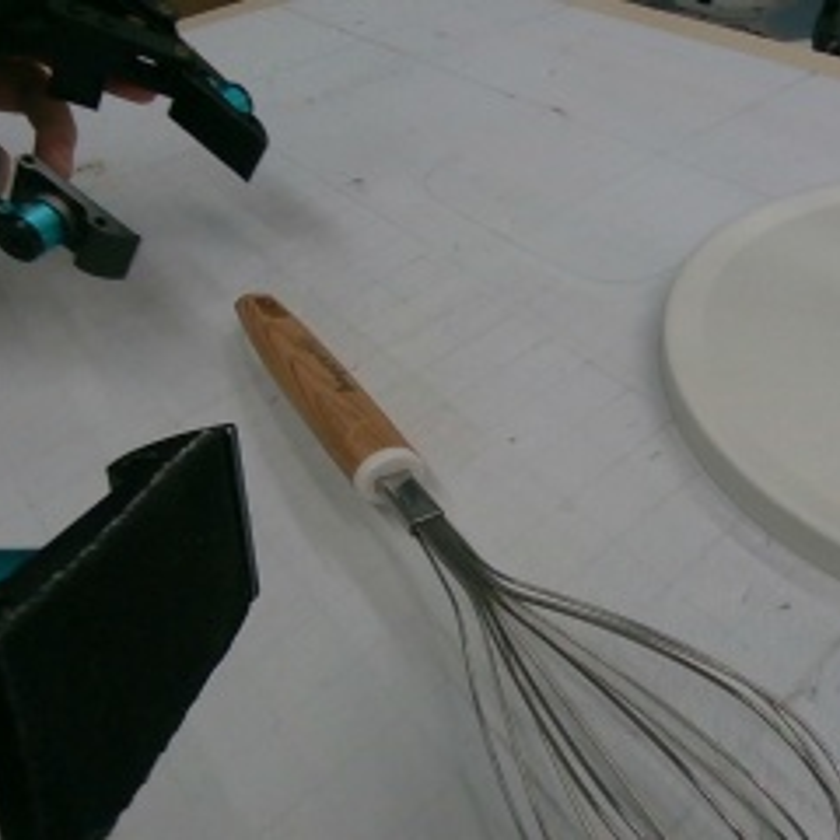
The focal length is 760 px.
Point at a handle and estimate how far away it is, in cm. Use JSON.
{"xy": [365, 446], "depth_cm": 20.7}
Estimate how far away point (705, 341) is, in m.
0.249
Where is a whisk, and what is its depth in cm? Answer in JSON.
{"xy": [670, 754], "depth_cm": 16.8}
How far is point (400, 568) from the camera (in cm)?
20.9
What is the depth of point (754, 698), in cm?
17.6
